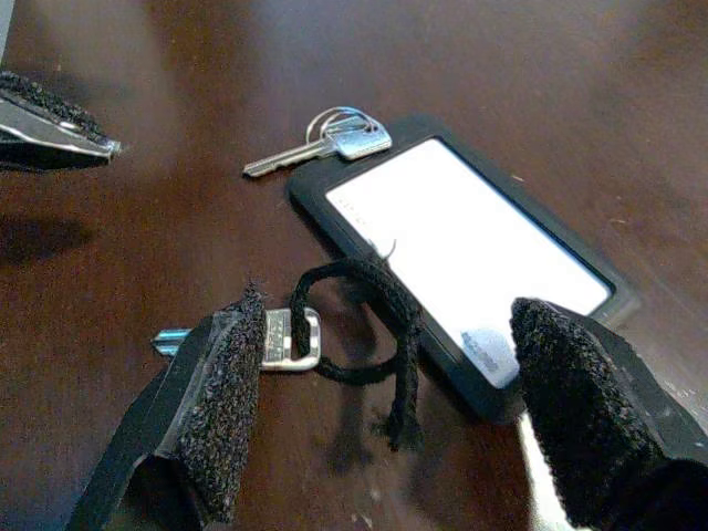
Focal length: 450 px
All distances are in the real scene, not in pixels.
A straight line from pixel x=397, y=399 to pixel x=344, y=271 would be 3.8 cm long.
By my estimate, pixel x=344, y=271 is 12.2 cm from the camera.
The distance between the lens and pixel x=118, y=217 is 15.0 cm.
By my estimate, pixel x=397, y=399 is 9.9 cm from the camera.
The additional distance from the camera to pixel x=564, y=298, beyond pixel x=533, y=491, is 2.5 cm.
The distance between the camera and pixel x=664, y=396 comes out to 7.1 cm.
